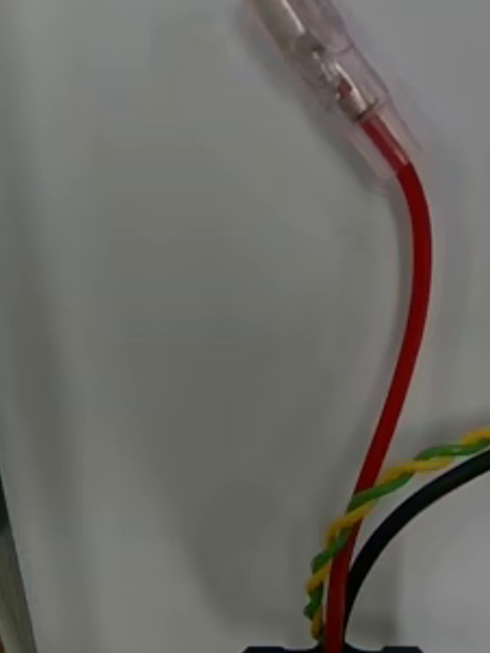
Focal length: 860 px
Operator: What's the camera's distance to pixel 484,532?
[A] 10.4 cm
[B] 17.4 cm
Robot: [A]
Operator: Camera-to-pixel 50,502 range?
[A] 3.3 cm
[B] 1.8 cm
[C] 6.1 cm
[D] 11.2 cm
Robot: [D]
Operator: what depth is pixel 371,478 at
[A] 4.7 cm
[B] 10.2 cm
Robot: [B]
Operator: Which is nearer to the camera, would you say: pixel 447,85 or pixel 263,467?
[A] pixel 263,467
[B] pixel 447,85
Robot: [B]
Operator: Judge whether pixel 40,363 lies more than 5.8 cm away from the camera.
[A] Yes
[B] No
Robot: [A]
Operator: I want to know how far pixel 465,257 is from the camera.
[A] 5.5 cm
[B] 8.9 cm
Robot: [B]
